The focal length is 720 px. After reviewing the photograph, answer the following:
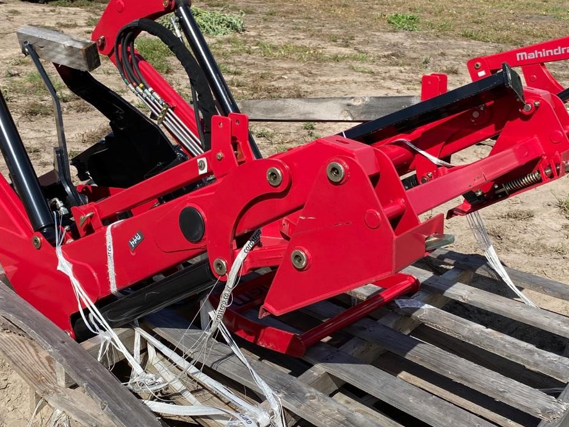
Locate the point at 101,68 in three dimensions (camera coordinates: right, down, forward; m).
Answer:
(-2.17, -1.72, 8.44)

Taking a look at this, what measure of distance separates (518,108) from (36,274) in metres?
2.01

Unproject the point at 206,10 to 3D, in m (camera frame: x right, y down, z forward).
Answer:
(-1.35, -3.50, 12.27)

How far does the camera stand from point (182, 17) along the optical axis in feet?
10.0

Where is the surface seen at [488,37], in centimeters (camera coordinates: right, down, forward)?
(350, -302, 1236)

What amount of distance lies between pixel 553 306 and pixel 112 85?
5.38m

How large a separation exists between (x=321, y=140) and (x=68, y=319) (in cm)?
148

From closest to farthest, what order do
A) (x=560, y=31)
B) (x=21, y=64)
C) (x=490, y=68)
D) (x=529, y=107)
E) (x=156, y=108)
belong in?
(x=529, y=107)
(x=156, y=108)
(x=490, y=68)
(x=21, y=64)
(x=560, y=31)

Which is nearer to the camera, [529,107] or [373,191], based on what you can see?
[373,191]

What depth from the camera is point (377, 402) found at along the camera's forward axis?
9.97 feet

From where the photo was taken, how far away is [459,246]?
15.2ft

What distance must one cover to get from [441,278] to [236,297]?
1.04 meters

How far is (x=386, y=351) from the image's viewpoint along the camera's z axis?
10.0 ft

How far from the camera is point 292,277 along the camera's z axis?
2132 mm

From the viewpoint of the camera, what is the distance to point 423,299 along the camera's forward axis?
3.35 metres

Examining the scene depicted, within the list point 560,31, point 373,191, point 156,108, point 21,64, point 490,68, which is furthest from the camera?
point 560,31

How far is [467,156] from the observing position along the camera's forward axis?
6271 mm

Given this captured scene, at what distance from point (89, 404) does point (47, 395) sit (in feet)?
0.61

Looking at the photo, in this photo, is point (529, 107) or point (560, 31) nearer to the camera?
point (529, 107)

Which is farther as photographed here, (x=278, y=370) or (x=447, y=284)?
(x=447, y=284)

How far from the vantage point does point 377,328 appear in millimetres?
3034

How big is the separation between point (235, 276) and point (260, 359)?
862 mm

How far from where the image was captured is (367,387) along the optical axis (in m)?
2.65
